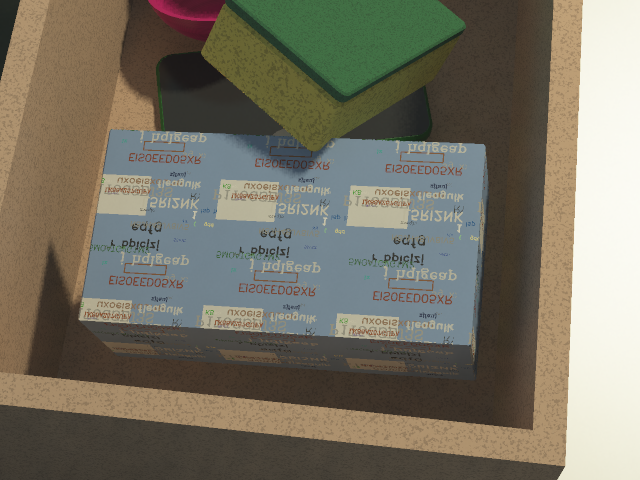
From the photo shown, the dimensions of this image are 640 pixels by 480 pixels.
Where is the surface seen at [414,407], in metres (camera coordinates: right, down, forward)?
(0.050, 0.089, 0.740)

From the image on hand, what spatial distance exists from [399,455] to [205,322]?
11.2 cm

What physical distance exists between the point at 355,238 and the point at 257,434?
0.108 m

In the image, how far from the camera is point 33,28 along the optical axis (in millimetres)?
642

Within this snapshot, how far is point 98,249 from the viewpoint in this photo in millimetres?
640

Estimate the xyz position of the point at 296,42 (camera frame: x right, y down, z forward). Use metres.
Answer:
(-0.011, -0.089, 0.625)

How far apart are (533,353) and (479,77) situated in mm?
281

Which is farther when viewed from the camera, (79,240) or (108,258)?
(79,240)

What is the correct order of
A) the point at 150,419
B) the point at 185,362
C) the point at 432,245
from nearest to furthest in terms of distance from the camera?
the point at 150,419 < the point at 432,245 < the point at 185,362

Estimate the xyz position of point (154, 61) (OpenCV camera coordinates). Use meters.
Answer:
(-0.099, -0.106, 0.831)

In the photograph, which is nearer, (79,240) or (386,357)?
(386,357)

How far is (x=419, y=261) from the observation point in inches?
24.26

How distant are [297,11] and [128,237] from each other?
13.0cm

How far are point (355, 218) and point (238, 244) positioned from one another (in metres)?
0.054

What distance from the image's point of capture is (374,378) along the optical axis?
747 millimetres

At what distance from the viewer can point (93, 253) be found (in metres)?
0.640

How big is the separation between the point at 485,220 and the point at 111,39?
0.854 ft

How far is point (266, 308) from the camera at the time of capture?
619 millimetres

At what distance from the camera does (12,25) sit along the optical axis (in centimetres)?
195.6

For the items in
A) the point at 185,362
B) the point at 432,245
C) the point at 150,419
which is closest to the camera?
the point at 150,419

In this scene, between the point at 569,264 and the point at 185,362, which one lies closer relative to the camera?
the point at 569,264

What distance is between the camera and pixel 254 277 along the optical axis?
0.625 metres

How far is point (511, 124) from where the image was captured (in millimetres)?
808
